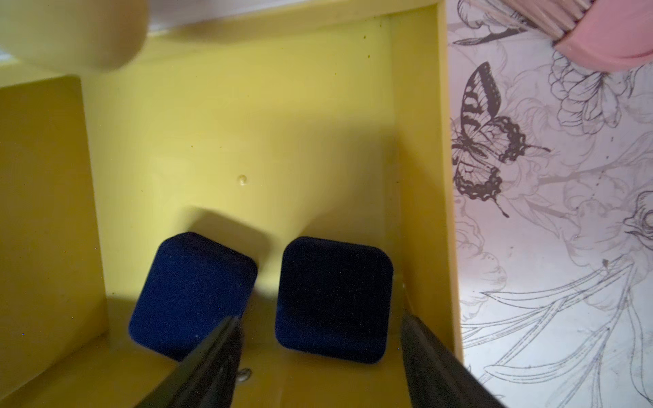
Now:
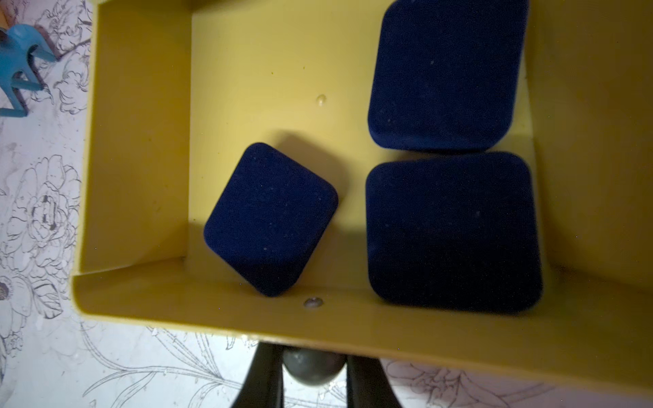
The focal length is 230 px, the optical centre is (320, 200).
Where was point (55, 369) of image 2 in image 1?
out of view
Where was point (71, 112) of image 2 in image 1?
out of view
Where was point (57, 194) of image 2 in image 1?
out of view
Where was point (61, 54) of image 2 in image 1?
out of view
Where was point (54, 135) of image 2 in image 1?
out of view
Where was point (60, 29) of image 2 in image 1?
out of view
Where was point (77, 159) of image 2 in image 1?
out of view
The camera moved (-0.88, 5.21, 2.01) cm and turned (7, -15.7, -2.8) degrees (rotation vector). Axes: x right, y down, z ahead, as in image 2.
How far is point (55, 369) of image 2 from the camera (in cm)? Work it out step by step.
Match in image 1: out of view, so can't triangulate
Depth by eye ≈ 17.9 cm
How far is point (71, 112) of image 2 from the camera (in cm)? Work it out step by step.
Match in image 1: out of view, so can't triangulate
Depth by eye ≈ 20.6 cm
